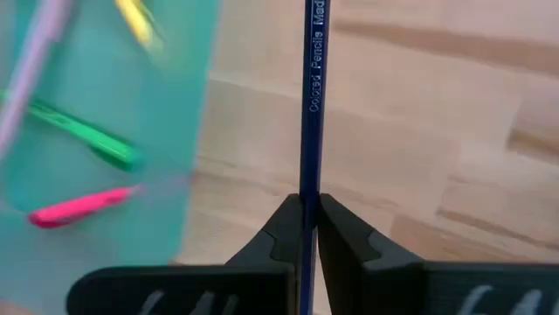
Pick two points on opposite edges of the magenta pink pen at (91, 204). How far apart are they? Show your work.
Actual span ≈ 8.6 cm
Opposite edges: (31, 223), (133, 192)
Span in the image = √((133 - 31)² + (223 - 192)²) = 107 px
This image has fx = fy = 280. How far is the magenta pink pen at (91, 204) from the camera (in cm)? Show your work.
Distance from the camera = focal length · actual span / span in the image = 280 · 8.6 / 107 = 22.5 cm
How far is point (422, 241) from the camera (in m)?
0.174
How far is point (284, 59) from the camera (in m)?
0.183
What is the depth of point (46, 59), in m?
0.215
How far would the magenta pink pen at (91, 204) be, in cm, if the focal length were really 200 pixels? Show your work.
Distance from the camera = focal length · actual span / span in the image = 200 · 8.6 / 107 = 16.1 cm
